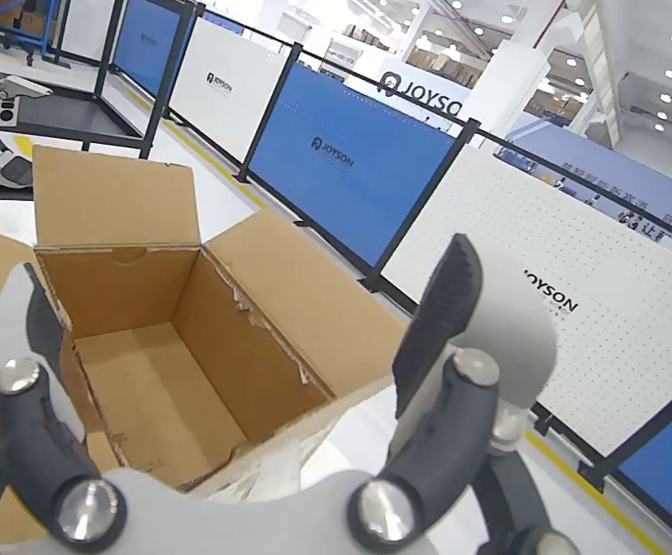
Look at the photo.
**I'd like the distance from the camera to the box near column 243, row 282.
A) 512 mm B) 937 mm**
A) 512 mm

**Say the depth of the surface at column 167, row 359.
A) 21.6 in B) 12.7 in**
A) 21.6 in

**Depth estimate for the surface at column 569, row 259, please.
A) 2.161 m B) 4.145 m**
A) 2.161 m

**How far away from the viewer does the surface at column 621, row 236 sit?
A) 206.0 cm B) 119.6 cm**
A) 206.0 cm

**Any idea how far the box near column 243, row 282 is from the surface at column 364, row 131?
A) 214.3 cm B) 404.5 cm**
A) 214.3 cm

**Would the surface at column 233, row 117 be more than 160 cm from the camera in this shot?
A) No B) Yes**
B) Yes

